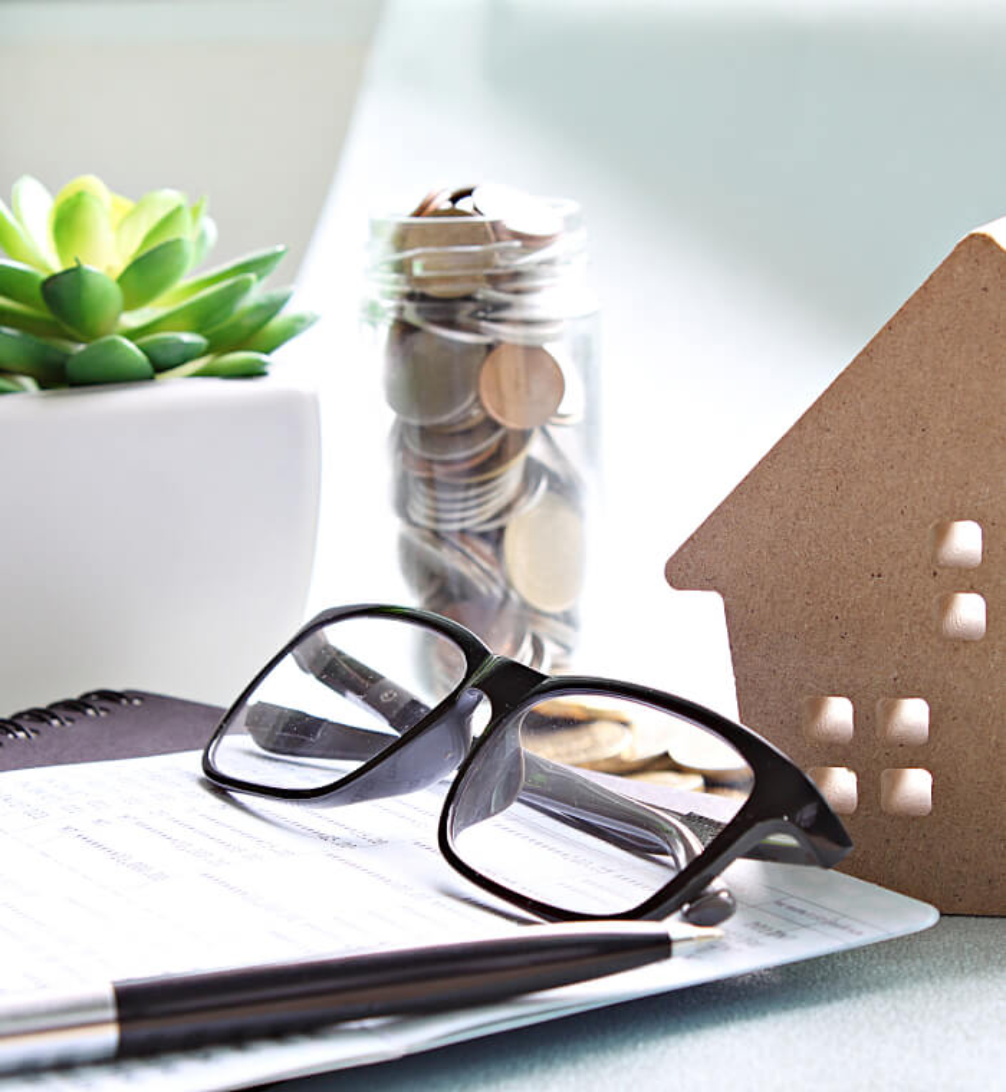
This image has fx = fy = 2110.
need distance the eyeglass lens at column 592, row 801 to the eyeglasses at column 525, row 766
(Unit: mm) 14
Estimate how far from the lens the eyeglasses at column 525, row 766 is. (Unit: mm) 370
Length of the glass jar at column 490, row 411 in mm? 107
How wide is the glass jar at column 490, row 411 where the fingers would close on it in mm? 47
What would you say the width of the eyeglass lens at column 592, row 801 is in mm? 53
